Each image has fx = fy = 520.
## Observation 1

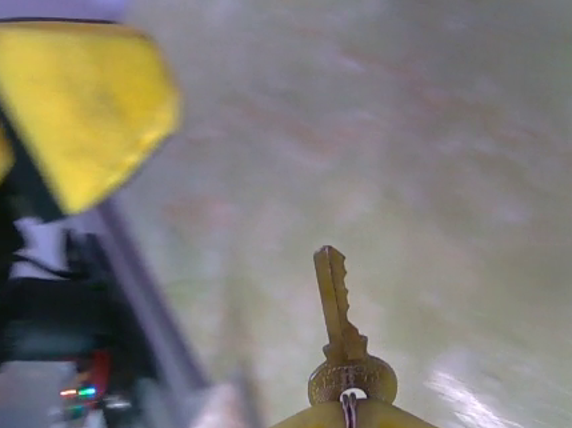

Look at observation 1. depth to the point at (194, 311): 33.2 cm
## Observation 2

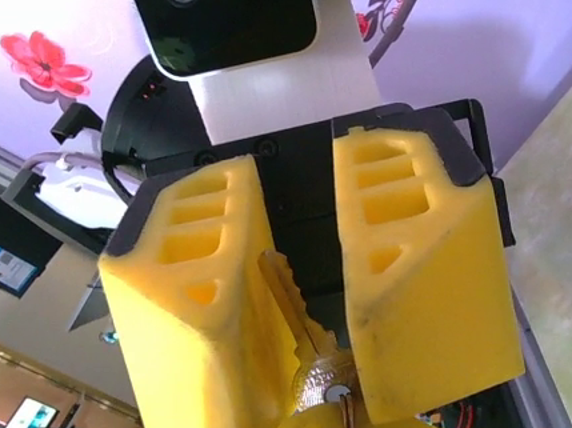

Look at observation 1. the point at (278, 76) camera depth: 31.1 cm
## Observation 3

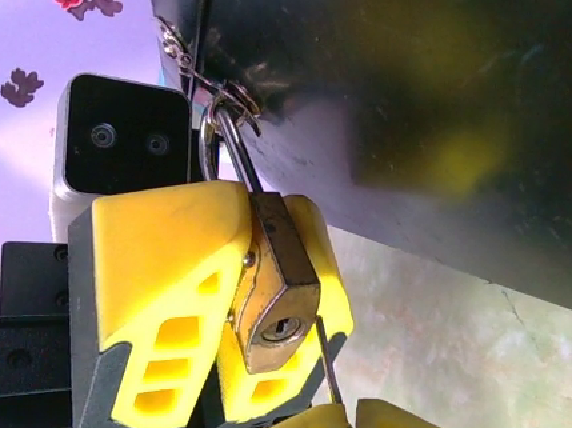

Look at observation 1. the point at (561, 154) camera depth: 16.4 cm
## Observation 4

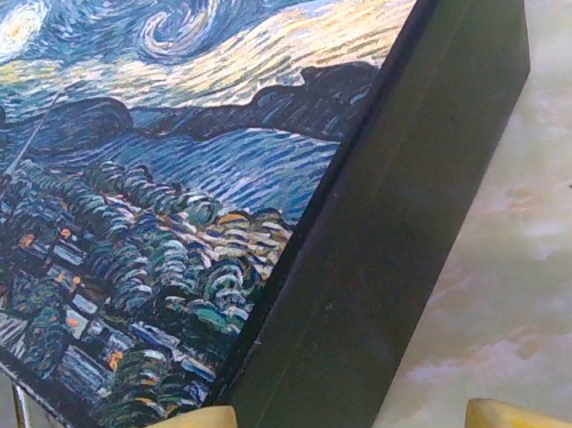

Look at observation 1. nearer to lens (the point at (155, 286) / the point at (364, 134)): The point at (364, 134)
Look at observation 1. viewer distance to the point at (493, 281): 17.4 cm
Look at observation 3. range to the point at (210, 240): 10.1 cm
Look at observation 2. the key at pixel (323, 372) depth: 9.3 cm
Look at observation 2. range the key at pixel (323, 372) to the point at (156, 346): 3.2 cm
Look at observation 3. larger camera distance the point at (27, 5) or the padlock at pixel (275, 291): The point at (27, 5)
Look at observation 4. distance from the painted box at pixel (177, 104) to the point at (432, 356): 10.8 cm
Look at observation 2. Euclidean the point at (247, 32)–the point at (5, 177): 77.4 cm
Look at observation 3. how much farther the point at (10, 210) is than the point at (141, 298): 67.1 cm
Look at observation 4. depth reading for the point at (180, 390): 9.8 cm
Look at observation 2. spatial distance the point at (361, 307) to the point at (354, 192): 3.0 cm
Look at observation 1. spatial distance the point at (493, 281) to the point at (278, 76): 18.9 cm
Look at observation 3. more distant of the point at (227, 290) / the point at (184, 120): The point at (184, 120)
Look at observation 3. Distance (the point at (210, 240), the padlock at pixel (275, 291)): 1.6 cm
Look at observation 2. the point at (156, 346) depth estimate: 7.5 cm
